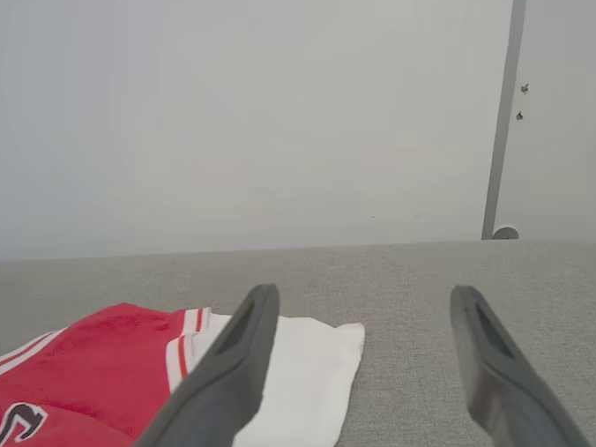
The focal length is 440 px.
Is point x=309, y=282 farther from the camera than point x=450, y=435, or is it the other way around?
point x=309, y=282
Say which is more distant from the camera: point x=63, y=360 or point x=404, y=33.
point x=404, y=33
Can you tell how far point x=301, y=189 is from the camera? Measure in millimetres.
about 610 mm
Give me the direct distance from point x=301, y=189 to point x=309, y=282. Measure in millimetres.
about 245 mm
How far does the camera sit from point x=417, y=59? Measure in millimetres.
about 527 mm
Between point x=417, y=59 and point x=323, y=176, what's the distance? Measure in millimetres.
about 189 mm
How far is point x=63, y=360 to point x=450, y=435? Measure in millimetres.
about 242 mm
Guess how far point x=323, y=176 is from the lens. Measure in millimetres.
about 600 mm
